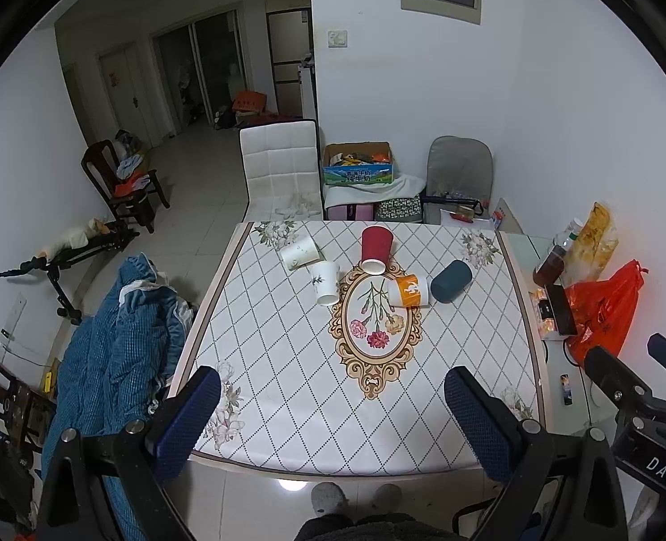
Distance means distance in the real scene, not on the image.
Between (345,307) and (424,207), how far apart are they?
3.330ft

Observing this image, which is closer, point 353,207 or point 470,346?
point 470,346

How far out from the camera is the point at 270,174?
4.580ft

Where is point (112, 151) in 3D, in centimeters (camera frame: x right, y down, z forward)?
(-212.1, -119.8, 183.1)

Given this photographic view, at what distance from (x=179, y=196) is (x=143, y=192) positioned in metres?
0.544

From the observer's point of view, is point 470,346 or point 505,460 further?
point 470,346

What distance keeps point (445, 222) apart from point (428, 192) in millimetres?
258

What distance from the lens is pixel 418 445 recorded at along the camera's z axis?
0.439 m

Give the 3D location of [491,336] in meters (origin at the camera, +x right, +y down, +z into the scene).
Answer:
(0.396, 0.158, 0.589)

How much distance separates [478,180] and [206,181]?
2.546 metres

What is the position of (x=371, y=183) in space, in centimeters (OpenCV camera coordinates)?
(19.4, -43.8, 132.5)

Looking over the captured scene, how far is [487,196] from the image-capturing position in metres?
1.383

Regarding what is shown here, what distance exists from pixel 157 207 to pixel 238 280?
236.4 centimetres

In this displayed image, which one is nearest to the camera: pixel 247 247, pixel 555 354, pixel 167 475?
pixel 167 475

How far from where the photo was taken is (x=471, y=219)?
130.5 cm

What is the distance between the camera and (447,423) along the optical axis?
1.527 feet

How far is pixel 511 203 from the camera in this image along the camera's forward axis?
1.178 meters

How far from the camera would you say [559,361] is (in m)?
0.520

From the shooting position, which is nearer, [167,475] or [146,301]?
[167,475]

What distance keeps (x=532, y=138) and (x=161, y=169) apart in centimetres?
388.1

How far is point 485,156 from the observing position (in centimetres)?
128.3

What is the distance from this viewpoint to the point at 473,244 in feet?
2.616

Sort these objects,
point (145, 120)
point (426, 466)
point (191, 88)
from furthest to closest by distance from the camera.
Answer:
point (191, 88)
point (145, 120)
point (426, 466)
